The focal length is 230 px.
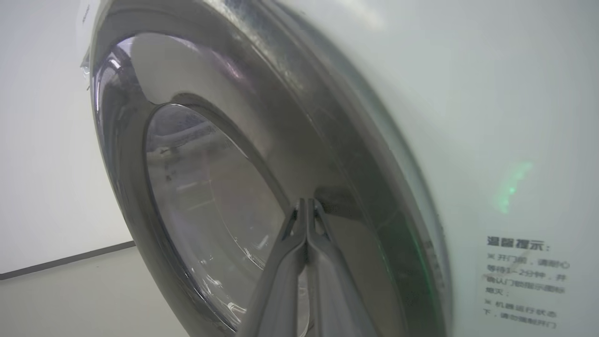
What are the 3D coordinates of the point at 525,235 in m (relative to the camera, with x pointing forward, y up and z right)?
(0.094, -0.020, 0.099)

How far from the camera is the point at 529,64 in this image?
0.07 metres

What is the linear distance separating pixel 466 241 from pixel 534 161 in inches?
1.89

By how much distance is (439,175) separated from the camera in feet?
0.37

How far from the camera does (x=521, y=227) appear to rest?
0.310ft

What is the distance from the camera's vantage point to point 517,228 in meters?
0.10

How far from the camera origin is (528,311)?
0.340 ft

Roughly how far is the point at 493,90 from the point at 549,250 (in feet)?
0.23

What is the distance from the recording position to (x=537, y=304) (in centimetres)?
9.9

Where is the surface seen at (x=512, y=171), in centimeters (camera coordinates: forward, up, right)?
(8.9, 0.7, 8.7)

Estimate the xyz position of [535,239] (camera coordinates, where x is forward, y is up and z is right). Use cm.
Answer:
(9.2, -2.2, 10.1)

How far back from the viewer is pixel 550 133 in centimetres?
7.7

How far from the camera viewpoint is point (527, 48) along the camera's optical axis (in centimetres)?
7.0

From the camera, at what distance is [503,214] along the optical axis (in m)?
0.10
